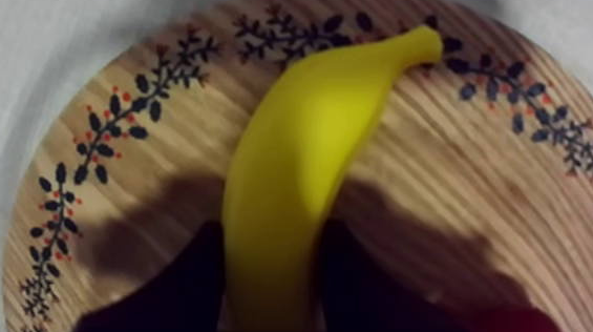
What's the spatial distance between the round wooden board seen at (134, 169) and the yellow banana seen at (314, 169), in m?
0.070 metres or so.
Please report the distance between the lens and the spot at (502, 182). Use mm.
Its depth is about 134 millimetres.
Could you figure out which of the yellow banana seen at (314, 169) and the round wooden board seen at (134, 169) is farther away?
Probably the round wooden board.
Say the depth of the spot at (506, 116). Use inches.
5.1 inches from the camera.
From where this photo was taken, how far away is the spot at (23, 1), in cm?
Approximately 15.1 centimetres.
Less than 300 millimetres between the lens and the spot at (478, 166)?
yes
